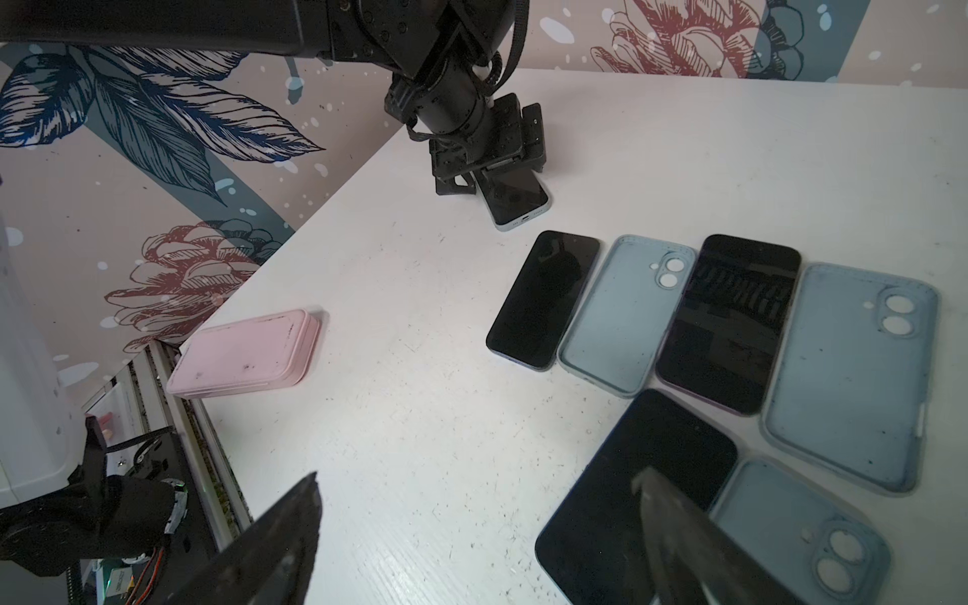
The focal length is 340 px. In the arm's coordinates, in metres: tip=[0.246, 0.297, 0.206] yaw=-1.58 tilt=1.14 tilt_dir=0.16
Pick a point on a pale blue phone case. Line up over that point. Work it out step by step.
Pale blue phone case: pixel (522, 222)
Where the gripper would land: (571, 542)
Offset right in the image ≈ -0.015 m
Offset up in the image ≈ 0.306 m
Image right, in the arm's axes = (cos(yaw), sin(yaw)) = (cos(-1.58), sin(-1.58)) = (-0.009, -1.000)
Image up, in the arm's axes = (-sin(yaw), cos(yaw)) = (1.000, -0.009)
Move = offset right * image right + offset up * image up = -0.015 * (-0.009, -1.000) + 0.306 * (1.000, -0.009) = (0.306, 0.012) m
Goal = tip + move = (0.246, 0.297) + (0.306, 0.012) = (0.552, 0.309) m
Distance to move = sqrt(0.306^2 + 0.012^2) = 0.306 m
Lined up to begin with (within 0.02 m)? 0.306 >= 0.02, so no
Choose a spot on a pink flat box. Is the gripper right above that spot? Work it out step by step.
Pink flat box: pixel (245, 351)
Where the gripper would land: (571, 542)
Offset right in the image ≈ -0.366 m
Offset up in the image ≈ 0.184 m
Image right, in the arm's axes = (cos(yaw), sin(yaw)) = (cos(-1.58), sin(-1.58)) = (-0.009, -1.000)
Image up, in the arm's axes = (-sin(yaw), cos(yaw)) = (1.000, -0.009)
Move = offset right * image right + offset up * image up = -0.366 * (-0.009, -1.000) + 0.184 * (1.000, -0.009) = (0.187, 0.364) m
Goal = tip + move = (0.246, 0.297) + (0.187, 0.364) = (0.433, 0.661) m
Distance to move = sqrt(0.187^2 + 0.364^2) = 0.409 m
Lined up (within 0.02 m)? 0.409 >= 0.02, so no
